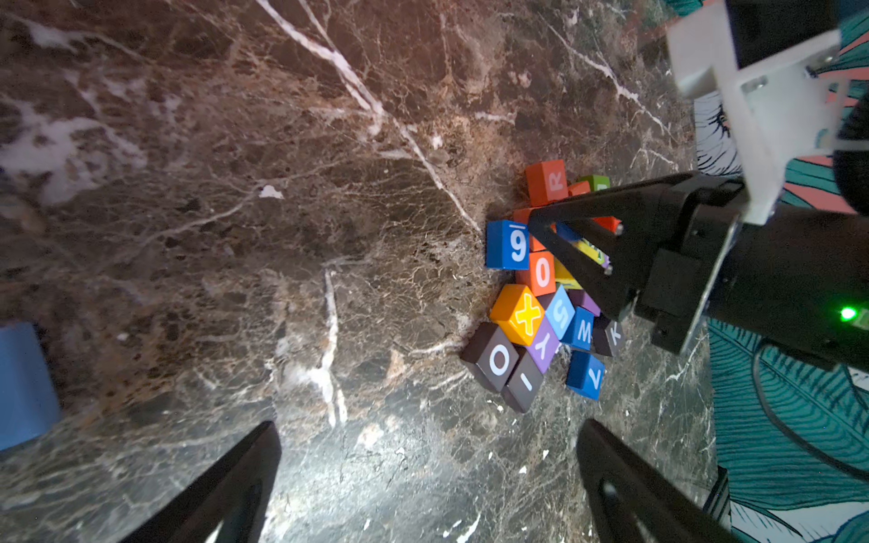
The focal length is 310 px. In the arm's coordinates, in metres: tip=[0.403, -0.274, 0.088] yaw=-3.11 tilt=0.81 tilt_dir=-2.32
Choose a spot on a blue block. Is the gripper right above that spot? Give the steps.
Blue block: at (508, 240)
Going straight down, the gripper lands at: (343, 382)
Offset right in the image: about 0.103 m
Offset up in the image: about 0.073 m
Image right, in the arm's axes = (cos(yaw), sin(yaw)) = (cos(-3.11), sin(-3.11)) = (-1.000, -0.032)
Image up, in the arm's axes = (-sin(yaw), cos(yaw)) = (0.032, -1.000)
Move = offset right * image right + offset up * image up = 0.103 * (-1.000, -0.032) + 0.073 * (0.032, -1.000) = (-0.101, -0.076) m
Target = tip + move = (0.403, -0.274) + (-0.101, -0.076) = (0.302, -0.350) m
Length of the move = sqrt((-0.101)^2 + (-0.076)^2) = 0.126 m
Lined up (within 0.02 m)? 0.126 >= 0.02, so no
